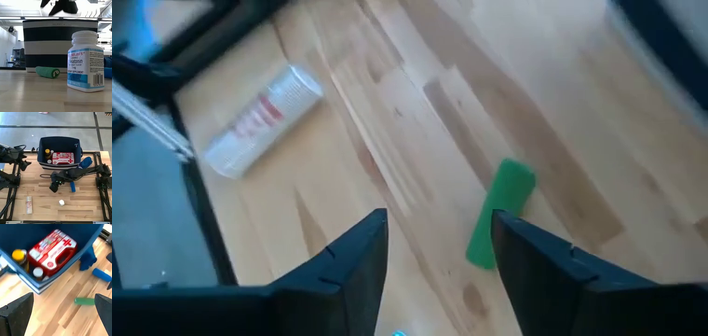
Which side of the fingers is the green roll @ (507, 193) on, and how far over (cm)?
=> Right 7cm.
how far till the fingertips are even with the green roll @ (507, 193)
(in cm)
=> About 15cm.
